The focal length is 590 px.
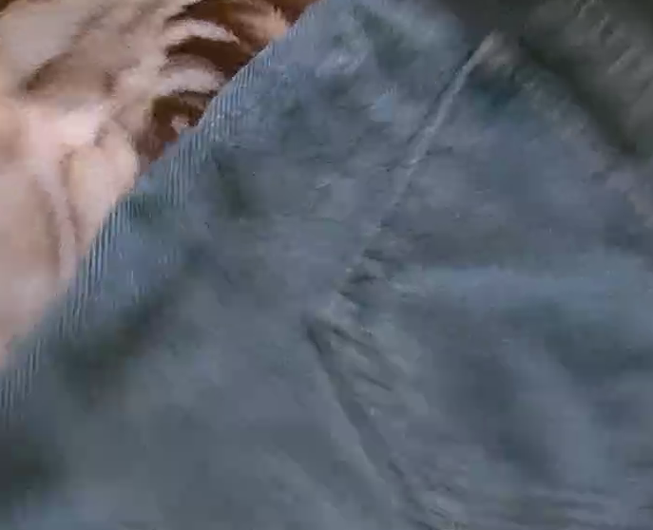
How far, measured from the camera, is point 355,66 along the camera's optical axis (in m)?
0.21

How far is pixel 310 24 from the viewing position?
0.685 feet

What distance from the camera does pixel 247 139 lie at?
19.5cm

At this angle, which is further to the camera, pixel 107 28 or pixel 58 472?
pixel 107 28

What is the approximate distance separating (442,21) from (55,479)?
0.715 feet

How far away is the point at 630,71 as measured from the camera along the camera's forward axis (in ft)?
0.77

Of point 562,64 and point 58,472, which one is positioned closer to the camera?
point 58,472

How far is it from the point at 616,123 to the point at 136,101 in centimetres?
21.1

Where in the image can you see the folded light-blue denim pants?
(381, 336)

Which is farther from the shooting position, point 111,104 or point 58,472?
point 111,104

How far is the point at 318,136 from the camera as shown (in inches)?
7.84

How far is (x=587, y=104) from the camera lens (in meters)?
0.23

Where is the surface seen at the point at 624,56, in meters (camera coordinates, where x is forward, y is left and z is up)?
(0.235, -0.135, 0.103)

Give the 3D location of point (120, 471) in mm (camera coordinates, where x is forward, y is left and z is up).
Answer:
(165, 64, -62)

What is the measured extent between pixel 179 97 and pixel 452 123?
0.12 meters

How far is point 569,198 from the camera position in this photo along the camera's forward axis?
22.4 centimetres

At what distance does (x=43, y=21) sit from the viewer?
0.789 ft
